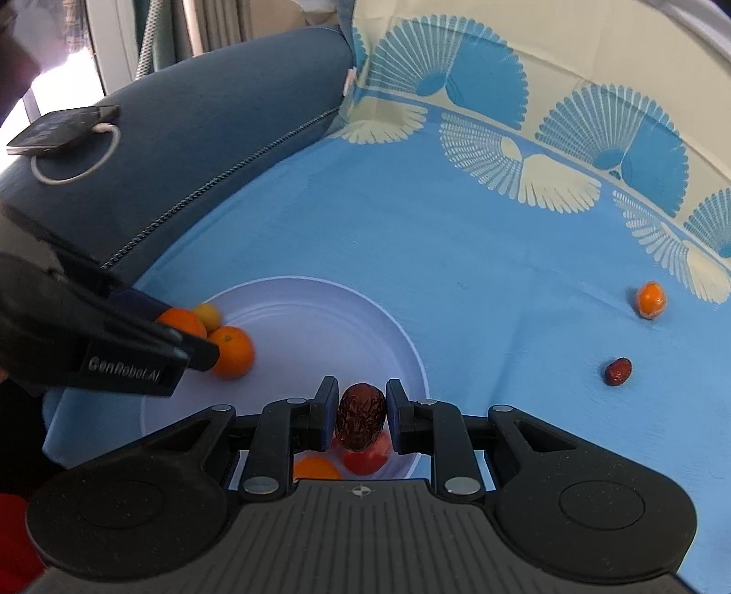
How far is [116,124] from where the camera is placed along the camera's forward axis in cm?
21.9

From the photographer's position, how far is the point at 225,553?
0.038 meters

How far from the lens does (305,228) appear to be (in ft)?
1.133

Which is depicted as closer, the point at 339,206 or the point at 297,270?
the point at 297,270

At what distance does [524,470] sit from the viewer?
0.059 meters

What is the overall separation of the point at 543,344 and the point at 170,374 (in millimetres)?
275

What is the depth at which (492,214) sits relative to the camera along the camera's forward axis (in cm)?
37.0

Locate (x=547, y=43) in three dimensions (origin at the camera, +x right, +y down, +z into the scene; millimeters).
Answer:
(267, -383, 329)

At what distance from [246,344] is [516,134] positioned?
488 mm

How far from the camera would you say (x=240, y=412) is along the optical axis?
0.220 m

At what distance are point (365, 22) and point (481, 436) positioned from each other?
612 millimetres

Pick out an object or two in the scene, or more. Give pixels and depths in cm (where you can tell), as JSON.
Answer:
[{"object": "phone", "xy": [60, 126]}, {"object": "wrinkled red date", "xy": [360, 421], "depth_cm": 12.2}, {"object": "white cable", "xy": [93, 170]}]

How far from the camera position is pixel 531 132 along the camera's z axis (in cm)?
43.3

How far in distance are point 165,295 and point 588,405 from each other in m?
0.381

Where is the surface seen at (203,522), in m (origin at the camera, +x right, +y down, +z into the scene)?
(-0.026, 0.036, 0.044)

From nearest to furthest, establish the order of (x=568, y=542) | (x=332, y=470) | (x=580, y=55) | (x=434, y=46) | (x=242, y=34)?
1. (x=568, y=542)
2. (x=332, y=470)
3. (x=580, y=55)
4. (x=434, y=46)
5. (x=242, y=34)

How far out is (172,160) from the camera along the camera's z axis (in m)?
0.279

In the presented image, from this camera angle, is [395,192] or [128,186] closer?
[128,186]
